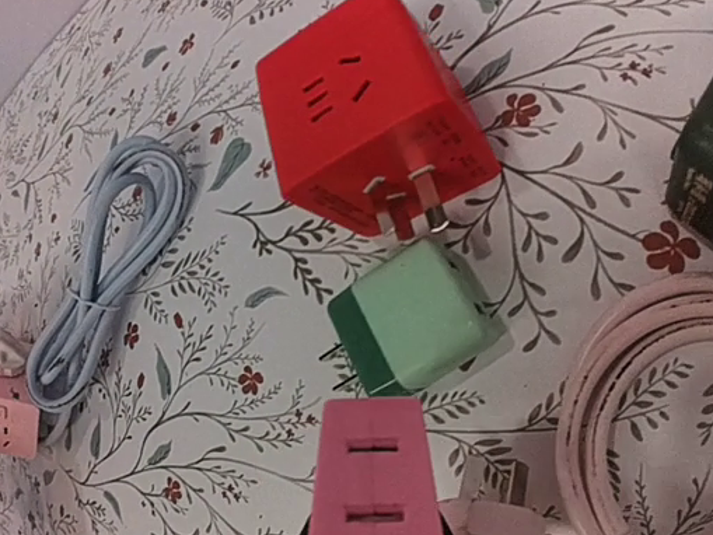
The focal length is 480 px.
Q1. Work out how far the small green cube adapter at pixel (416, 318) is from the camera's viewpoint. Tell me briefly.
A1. Somewhere near 0.147 metres.

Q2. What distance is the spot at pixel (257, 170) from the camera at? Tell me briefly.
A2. About 0.234 metres from the camera.

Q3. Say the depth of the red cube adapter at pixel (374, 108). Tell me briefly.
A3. 0.130 metres.

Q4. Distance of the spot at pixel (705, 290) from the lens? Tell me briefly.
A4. About 0.120 metres from the camera.

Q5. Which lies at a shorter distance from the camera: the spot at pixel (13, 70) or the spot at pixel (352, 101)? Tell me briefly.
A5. The spot at pixel (352, 101).

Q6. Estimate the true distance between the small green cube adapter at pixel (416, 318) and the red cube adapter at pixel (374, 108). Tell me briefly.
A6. About 0.064 metres, straight-line.

